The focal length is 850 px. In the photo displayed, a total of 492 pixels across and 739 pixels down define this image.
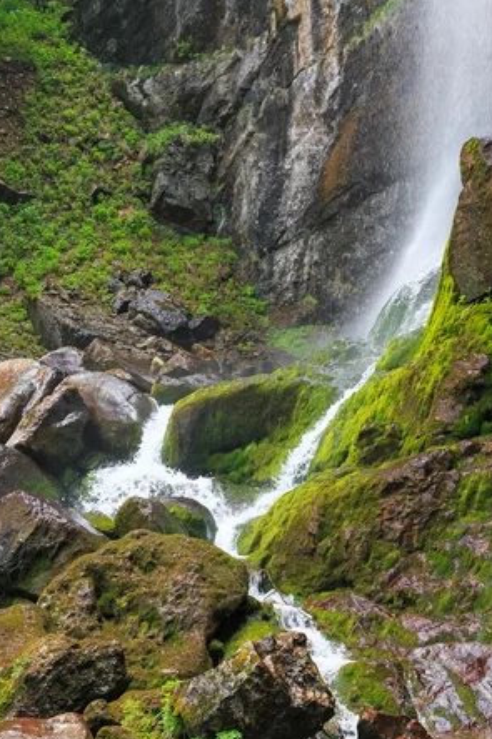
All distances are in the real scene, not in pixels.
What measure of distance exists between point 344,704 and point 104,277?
17798mm

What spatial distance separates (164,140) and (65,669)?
22.7 meters

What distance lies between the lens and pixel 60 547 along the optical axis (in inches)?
403

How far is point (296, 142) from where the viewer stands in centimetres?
2502

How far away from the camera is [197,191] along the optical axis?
2681 centimetres

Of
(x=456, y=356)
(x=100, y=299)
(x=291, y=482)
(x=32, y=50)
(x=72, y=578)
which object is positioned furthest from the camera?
(x=32, y=50)

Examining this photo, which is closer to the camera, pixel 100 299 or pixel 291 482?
pixel 291 482

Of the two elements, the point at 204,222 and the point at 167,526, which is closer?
the point at 167,526

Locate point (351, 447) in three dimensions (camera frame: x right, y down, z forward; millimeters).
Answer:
(1449, 1083, 11613)

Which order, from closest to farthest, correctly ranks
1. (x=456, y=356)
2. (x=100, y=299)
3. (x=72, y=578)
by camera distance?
(x=72, y=578) < (x=456, y=356) < (x=100, y=299)

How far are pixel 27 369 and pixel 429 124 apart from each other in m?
13.4

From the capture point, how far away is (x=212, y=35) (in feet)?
92.9

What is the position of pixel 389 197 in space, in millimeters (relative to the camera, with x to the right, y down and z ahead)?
(3910, -4666, 23375)

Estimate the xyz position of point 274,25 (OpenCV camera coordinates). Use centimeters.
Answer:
(87, -1049, 2656)

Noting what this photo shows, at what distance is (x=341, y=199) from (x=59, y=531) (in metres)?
16.1

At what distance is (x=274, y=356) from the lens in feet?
72.2

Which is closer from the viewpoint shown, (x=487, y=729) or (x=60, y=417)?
(x=487, y=729)

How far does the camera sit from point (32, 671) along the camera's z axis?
6661mm

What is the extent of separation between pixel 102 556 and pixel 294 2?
70.5 feet

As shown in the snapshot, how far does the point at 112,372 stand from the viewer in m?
17.9

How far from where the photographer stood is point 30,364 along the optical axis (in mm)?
15812

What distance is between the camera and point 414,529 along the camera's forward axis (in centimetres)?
933

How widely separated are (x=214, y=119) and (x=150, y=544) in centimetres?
2091
